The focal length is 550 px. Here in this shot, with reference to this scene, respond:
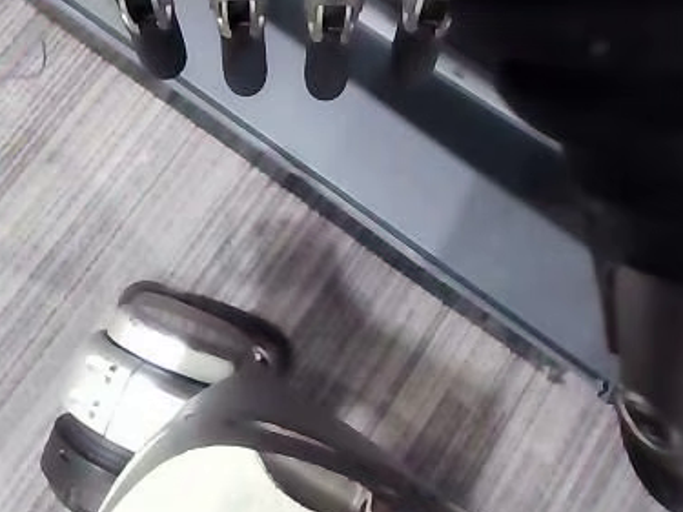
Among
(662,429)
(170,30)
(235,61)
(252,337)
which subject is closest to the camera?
(662,429)

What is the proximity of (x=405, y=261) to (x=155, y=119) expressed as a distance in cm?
30.8

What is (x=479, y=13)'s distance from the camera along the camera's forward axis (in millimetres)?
69

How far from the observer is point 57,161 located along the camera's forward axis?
0.556 m

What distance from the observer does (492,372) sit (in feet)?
1.980

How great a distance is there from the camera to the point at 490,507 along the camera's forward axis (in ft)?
1.952

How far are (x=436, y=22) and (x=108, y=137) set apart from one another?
1.664ft

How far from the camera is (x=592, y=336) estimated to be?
0.475 meters

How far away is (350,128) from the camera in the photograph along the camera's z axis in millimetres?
463

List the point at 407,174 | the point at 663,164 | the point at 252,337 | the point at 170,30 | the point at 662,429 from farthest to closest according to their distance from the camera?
1. the point at 252,337
2. the point at 407,174
3. the point at 170,30
4. the point at 662,429
5. the point at 663,164

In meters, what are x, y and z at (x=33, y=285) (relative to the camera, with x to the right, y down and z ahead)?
(-0.312, 0.029, 0.546)

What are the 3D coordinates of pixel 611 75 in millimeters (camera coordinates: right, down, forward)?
(31, -21, 65)

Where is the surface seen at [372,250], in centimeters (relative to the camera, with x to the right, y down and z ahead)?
(3.3, -0.7, 59.5)

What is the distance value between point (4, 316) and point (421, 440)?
0.441 m

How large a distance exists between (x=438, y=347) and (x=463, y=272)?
0.508 feet

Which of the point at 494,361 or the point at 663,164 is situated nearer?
the point at 663,164

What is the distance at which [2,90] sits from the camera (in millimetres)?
550

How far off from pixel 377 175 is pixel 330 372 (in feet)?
0.740

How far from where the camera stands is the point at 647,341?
96 millimetres

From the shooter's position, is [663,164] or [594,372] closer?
[663,164]

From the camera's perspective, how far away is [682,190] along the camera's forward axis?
72mm

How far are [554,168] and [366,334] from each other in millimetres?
245

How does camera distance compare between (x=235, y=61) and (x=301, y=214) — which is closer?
(x=235, y=61)
